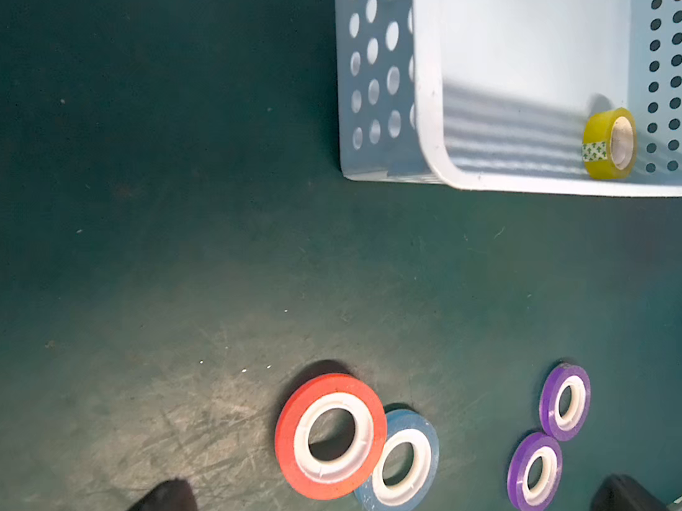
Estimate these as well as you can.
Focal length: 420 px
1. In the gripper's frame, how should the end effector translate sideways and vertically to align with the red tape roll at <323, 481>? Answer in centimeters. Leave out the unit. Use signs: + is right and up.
[-3.7, -9.8]
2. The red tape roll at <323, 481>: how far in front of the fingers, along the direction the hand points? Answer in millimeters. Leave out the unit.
65
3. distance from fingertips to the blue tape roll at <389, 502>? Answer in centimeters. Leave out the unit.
15.7
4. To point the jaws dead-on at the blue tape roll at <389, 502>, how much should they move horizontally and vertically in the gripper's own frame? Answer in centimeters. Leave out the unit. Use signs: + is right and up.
[-0.6, -13.5]
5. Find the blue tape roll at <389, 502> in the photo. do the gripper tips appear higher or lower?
higher
